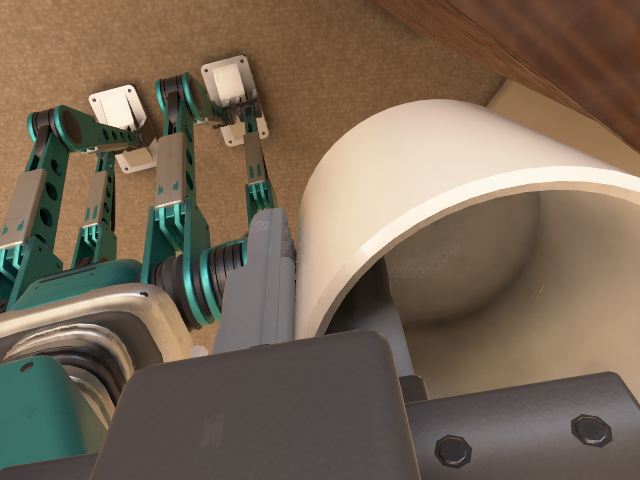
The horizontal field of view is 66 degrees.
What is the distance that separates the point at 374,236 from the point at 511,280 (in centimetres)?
10.7

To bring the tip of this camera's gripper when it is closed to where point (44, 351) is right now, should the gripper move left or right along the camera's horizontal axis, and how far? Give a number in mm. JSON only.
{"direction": "left", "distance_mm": 235}

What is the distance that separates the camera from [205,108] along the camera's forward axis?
0.840m

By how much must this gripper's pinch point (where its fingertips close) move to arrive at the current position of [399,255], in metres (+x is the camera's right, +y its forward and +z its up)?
(0.029, 0.006, -0.005)

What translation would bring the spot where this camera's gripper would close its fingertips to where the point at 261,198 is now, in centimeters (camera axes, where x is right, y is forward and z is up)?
(-11.3, 81.1, 8.1)

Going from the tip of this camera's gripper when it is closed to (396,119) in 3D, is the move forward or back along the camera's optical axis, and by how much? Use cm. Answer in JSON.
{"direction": "back", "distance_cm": 2.8}

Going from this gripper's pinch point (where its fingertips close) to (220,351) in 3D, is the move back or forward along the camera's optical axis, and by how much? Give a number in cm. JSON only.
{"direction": "back", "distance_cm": 5.6}

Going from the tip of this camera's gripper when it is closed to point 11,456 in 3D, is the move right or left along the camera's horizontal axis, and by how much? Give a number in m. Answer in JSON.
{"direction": "left", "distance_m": 0.170}

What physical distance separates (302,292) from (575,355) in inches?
3.29

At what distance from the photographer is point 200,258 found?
531 millimetres

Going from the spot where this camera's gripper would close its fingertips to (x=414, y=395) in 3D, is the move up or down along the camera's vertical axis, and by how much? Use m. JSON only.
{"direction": "down", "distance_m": 0.026}

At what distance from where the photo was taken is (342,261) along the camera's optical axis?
0.086 m

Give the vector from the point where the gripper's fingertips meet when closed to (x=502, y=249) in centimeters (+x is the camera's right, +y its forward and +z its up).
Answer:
(6.4, 0.8, -0.4)

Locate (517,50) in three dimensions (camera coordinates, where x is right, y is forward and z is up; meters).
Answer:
(0.165, 0.410, 0.158)

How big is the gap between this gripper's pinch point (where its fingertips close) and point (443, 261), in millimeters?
46

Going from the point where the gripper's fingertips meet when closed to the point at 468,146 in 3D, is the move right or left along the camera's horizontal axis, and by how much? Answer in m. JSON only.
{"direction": "right", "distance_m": 0.032}

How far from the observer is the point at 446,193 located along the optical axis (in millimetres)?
80

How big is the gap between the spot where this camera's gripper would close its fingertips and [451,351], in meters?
0.060

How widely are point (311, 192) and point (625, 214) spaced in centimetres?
7.7

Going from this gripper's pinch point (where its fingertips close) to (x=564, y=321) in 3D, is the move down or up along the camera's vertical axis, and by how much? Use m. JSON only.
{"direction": "down", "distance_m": 0.024}
